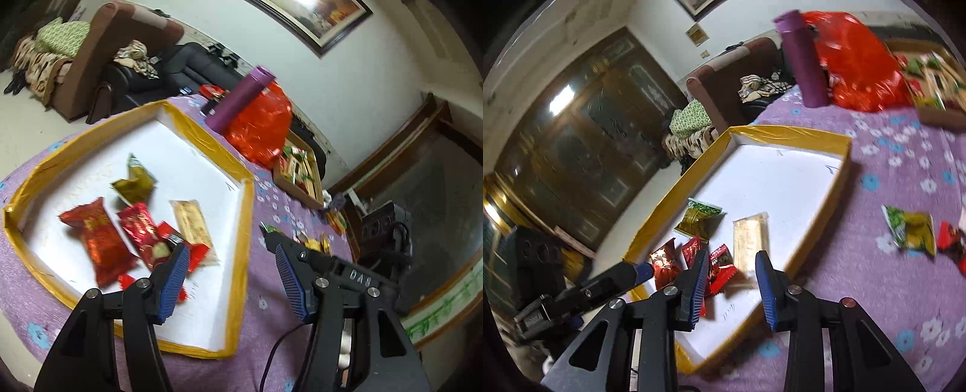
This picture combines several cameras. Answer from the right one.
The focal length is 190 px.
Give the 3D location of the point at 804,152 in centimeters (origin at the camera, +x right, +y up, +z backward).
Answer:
(11.4, 8.3, -25.7)

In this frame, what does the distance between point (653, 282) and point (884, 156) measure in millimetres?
384

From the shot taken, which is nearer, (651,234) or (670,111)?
(651,234)

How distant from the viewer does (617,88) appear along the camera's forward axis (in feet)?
6.87

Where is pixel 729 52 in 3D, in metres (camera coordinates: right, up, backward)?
(0.007, 1.198, -1.077)

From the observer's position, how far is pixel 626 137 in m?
2.48

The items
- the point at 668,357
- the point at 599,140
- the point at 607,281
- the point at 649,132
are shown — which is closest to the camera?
the point at 668,357

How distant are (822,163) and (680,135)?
1.94 metres

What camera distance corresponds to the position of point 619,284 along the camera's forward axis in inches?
3.97

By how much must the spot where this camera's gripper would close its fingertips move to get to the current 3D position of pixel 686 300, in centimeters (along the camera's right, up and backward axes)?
(-2.0, -0.4, 5.8)

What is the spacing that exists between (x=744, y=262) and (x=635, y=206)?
2.77 m

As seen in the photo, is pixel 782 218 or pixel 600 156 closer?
pixel 782 218

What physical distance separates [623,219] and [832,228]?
2980 mm

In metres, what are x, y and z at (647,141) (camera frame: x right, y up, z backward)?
(-1.351, 1.087, -2.727)

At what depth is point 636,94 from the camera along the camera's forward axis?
2334 millimetres

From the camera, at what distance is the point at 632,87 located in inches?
88.52

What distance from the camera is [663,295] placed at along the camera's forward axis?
0.238ft

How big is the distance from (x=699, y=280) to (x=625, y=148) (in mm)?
3084

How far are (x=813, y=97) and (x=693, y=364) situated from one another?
18.56 inches

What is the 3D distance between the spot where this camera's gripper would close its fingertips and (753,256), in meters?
0.07

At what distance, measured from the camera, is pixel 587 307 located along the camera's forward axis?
0.277ft

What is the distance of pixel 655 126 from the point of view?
273.2 centimetres

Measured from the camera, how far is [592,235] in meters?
2.46

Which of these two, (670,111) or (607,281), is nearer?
(607,281)

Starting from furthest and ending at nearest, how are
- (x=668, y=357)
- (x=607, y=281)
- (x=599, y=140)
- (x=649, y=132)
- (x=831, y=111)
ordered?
(x=649, y=132)
(x=599, y=140)
(x=831, y=111)
(x=607, y=281)
(x=668, y=357)

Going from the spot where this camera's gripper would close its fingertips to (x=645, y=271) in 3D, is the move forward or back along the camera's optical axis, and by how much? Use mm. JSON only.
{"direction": "forward", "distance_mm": 34}

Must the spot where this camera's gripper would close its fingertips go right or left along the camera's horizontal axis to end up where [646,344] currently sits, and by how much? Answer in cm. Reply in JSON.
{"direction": "left", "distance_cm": 2.9}
